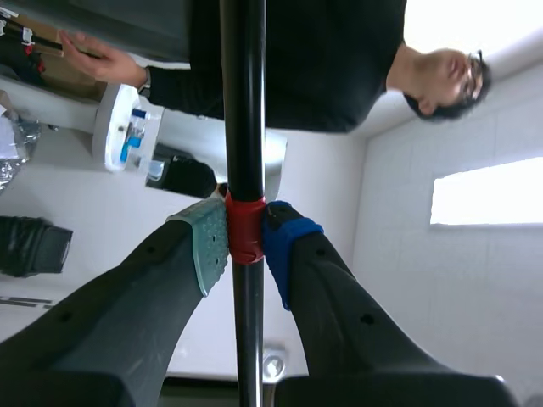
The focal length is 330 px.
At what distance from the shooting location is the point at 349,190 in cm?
270.8

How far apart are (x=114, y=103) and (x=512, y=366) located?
2.177 m

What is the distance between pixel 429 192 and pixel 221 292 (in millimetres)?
1492

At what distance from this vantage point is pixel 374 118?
2.416 m

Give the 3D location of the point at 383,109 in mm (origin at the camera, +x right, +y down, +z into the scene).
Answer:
(727, -631, 2269)

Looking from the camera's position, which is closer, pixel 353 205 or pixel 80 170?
pixel 80 170

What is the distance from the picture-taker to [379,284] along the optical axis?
86.09 inches

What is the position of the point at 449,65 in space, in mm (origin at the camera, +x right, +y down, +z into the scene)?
(389, -307, 740)

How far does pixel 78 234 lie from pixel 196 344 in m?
1.034

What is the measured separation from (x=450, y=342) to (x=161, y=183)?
1881mm

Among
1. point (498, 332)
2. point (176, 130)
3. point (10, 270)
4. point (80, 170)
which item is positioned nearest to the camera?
point (498, 332)

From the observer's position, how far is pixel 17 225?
1626 millimetres

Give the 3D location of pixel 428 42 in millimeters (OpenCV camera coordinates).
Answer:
(727, -761, 1570)

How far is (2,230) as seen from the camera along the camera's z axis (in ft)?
5.256

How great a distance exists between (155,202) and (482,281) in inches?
74.32

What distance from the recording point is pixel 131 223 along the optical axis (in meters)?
2.094

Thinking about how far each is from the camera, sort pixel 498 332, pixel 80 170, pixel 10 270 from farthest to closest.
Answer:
pixel 80 170 → pixel 10 270 → pixel 498 332

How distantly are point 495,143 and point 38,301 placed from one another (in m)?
2.552

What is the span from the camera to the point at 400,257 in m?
2.056

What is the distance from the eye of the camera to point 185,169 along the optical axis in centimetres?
231.4

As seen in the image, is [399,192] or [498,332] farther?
[399,192]

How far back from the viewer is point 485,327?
1.425m

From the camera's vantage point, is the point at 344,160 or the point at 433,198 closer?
the point at 433,198
